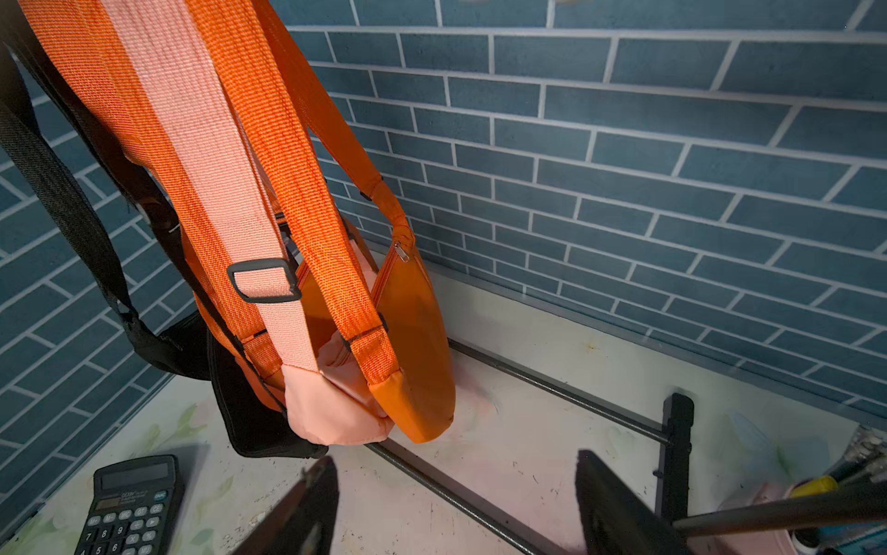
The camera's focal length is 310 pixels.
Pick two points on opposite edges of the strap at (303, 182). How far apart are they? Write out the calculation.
Actual size ≈ 2.8 cm
Opposite edges: (277, 194), (322, 174)
Size in the image = √((322 − 277)² + (194 − 174)²) = 49 px
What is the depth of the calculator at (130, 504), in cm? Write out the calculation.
Actual size ≈ 12.3 cm
Opposite edges: (91, 504), (179, 504)
Size in the image = 179 − 91 = 88 px
Depth = focal length × actual size ÷ size in the image = 310 × 12.3 ÷ 88 = 43.3 cm
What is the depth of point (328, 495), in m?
0.088
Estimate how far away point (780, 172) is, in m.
0.296
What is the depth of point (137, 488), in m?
0.432
